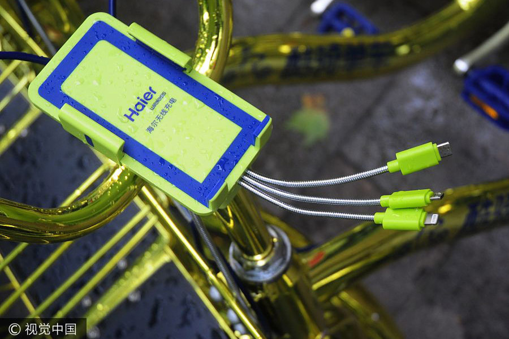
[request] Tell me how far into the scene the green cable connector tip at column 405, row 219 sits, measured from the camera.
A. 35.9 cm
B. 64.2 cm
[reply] B
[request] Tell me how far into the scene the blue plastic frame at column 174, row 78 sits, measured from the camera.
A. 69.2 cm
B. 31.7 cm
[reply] A
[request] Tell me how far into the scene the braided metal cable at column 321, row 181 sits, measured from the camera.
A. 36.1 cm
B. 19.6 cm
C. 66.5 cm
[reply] C
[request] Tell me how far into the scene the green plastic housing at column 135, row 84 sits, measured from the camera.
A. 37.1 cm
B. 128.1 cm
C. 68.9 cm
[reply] C
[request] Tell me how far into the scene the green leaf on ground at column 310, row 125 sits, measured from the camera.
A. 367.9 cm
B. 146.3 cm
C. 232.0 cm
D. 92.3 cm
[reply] B
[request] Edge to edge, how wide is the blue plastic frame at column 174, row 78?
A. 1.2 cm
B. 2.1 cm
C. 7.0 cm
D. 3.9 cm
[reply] C
